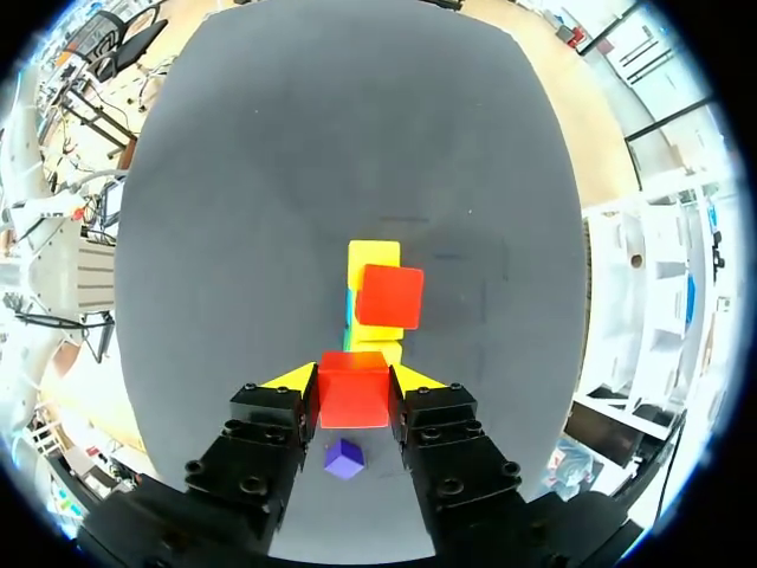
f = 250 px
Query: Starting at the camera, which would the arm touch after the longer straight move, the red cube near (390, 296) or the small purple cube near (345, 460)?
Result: the small purple cube
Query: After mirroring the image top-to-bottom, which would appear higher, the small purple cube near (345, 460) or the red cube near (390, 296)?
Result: the small purple cube
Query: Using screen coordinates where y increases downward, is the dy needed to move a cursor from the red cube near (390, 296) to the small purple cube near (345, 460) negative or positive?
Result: positive
